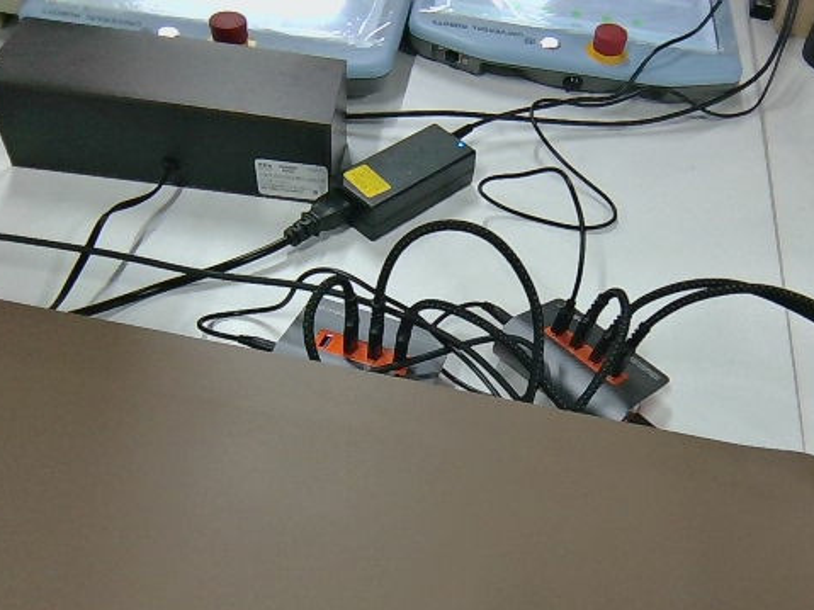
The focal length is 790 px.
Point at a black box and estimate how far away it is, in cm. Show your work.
Position in the image: (89, 101)
Edges: (154, 180), (172, 37)
Span in pixels = sqrt((172 - 154)^2 + (180 - 37)^2) = 144 px
Real span ≈ 9.5 cm
Depth = focal length * real span / span in pixels = 790 * 9.5 / 144 = 52.1 cm
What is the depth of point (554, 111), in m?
0.66
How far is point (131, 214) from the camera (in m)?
0.53
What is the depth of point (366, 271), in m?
0.53
